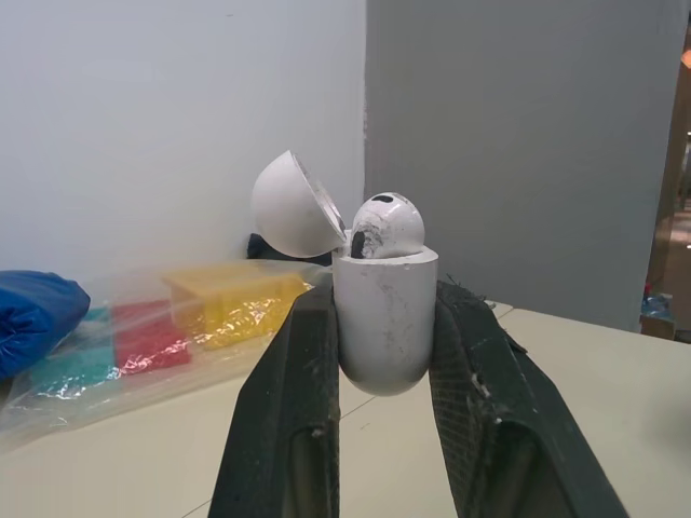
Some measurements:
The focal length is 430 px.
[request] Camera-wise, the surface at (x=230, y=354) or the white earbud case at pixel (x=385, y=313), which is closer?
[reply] the white earbud case at pixel (x=385, y=313)
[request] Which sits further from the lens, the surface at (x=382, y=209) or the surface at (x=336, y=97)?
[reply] the surface at (x=336, y=97)
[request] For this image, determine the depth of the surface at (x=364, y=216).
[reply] 8.1 cm
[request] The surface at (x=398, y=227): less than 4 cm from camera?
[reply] nope
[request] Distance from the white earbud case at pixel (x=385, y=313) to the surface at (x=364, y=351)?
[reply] 0.9 cm
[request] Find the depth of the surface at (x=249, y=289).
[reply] 52.1 cm
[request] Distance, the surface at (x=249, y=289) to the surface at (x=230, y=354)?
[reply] 8.8 cm
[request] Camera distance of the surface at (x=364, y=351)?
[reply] 8.0 cm
